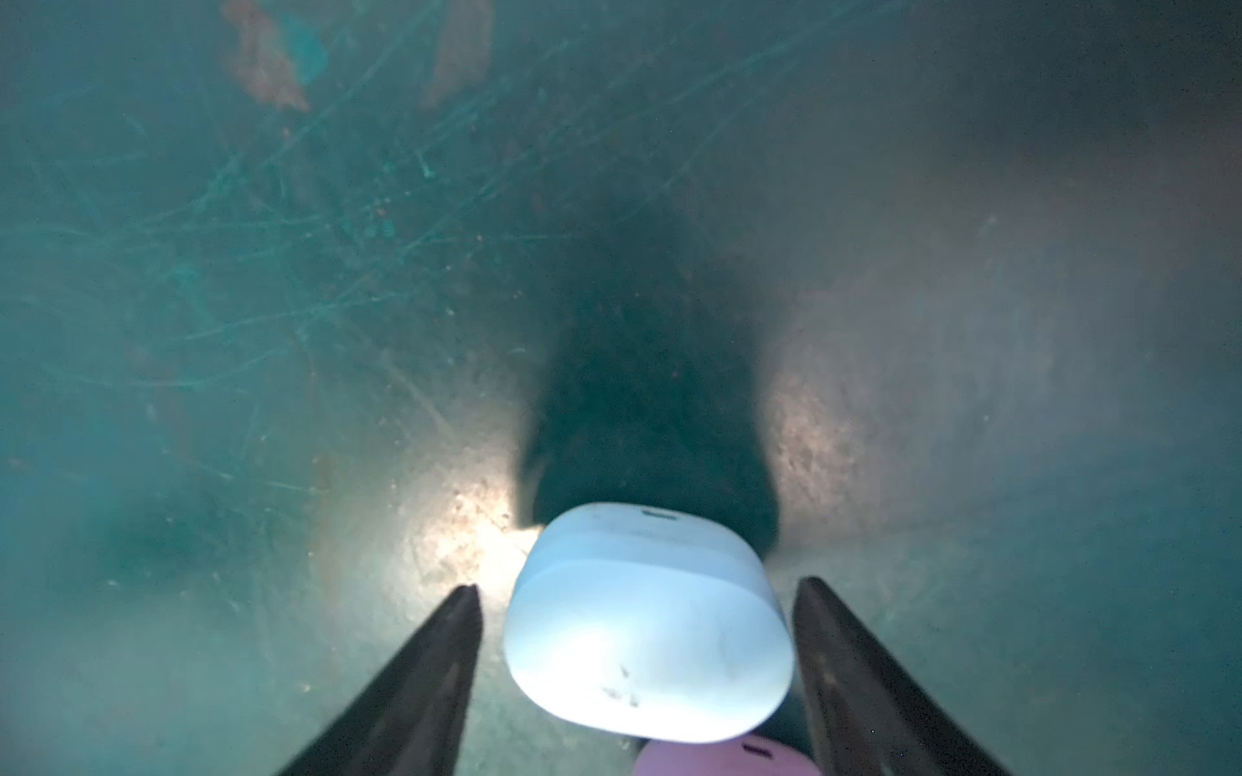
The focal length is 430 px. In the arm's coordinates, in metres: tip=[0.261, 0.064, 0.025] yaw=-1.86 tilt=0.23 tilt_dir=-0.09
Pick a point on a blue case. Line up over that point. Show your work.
Blue case: pixel (645, 638)
Where the gripper would land: (644, 614)
Gap right in the picture ≈ 0.001 m
Gap up in the picture ≈ 0.004 m
Picture right, in the arm's axes = (cos(yaw), sin(yaw)) = (cos(-1.86), sin(-1.86)) = (-0.285, -0.958)
Picture up, in the arm's axes = (-sin(yaw), cos(yaw)) = (0.958, -0.285)
Move = gap right * picture right + gap up * picture up = 0.001 * (-0.285, -0.958) + 0.004 * (0.958, -0.285) = (0.004, -0.002) m
Goal = tip + move = (0.261, 0.064) + (0.004, -0.002) = (0.265, 0.062) m
Distance to move = sqrt(0.004^2 + (-0.002)^2) = 0.004 m
Lined up before the move (within 0.02 m)? 0.004 < 0.02, so yes
